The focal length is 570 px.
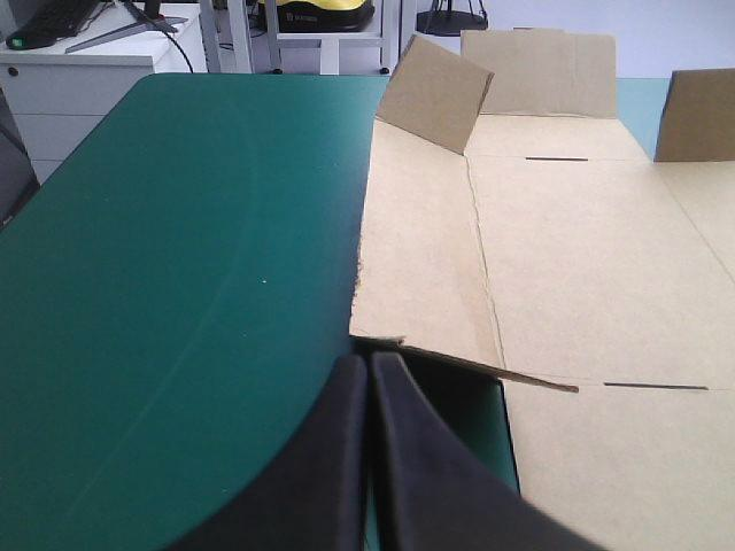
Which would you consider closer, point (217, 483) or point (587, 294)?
point (217, 483)

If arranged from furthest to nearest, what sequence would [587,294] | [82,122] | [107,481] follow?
[82,122]
[587,294]
[107,481]

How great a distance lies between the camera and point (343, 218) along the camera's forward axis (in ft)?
1.570

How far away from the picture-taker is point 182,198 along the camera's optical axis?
0.497m

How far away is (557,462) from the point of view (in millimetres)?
306

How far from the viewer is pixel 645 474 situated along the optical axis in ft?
0.987

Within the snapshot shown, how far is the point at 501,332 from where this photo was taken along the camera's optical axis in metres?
0.380

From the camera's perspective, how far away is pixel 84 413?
0.323m

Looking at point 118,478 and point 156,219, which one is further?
point 156,219

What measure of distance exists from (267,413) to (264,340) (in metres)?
0.056

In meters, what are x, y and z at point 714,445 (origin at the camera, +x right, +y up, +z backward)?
(0.193, -0.109, -0.314)

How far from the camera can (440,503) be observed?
67 millimetres

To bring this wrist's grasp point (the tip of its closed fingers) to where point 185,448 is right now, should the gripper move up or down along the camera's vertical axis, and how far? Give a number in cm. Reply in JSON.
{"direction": "down", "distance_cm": 7.7}

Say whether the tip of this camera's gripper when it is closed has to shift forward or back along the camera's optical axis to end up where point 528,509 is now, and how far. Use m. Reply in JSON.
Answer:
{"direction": "back", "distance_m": 0.054}

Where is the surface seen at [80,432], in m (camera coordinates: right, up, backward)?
(-0.155, -0.102, -0.315)

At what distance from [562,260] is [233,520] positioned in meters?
0.414

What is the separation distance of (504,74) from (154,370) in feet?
1.554

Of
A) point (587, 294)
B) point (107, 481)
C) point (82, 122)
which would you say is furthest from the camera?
point (82, 122)

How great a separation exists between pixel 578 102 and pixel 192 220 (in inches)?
16.92

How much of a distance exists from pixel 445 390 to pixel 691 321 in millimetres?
184

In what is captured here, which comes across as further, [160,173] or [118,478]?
[160,173]

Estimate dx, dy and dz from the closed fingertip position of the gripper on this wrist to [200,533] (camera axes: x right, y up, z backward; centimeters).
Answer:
(-1.9, 0.1, 5.9)

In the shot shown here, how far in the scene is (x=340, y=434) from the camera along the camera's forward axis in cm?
8.5

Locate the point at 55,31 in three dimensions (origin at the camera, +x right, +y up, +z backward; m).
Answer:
(-0.772, 0.544, -1.443)

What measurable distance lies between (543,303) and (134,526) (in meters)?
0.285

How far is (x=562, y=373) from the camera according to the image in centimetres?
35.3

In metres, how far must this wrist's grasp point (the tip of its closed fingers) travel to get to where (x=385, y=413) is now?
0.030
